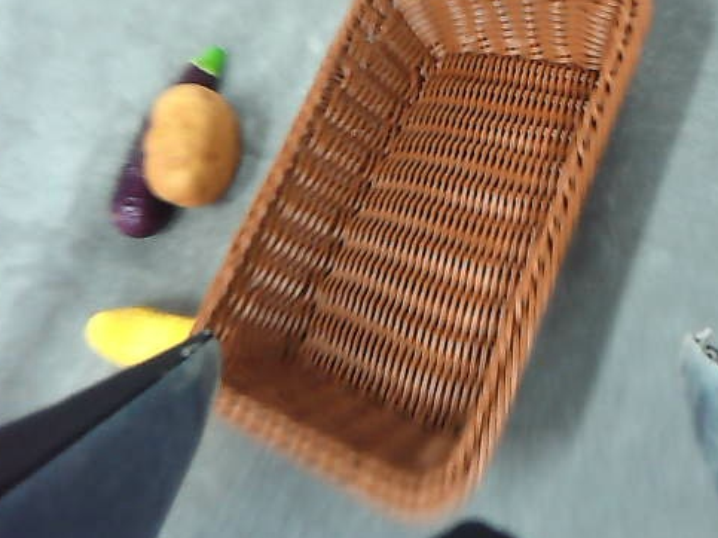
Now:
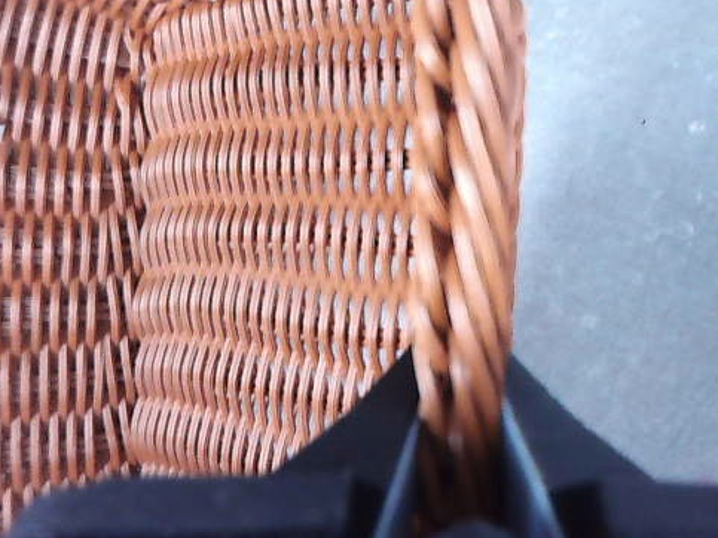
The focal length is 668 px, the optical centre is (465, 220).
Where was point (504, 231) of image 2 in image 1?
moved
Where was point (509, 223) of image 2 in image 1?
moved
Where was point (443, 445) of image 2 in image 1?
moved
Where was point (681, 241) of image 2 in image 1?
out of view
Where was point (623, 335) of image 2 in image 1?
[706, 272]
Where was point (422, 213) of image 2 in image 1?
moved
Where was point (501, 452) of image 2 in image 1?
on the gripper
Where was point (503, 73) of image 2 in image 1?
moved
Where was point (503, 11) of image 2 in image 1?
moved
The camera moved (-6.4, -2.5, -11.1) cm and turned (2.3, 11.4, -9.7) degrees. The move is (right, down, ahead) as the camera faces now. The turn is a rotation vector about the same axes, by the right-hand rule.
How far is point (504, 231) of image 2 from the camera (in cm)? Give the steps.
Match in image 1: it moved, so can't triangulate
Estimated depth ≈ 9.7 cm
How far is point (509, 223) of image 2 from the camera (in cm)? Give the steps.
Match in image 1: it moved, so can't triangulate
Estimated depth ≈ 9.9 cm
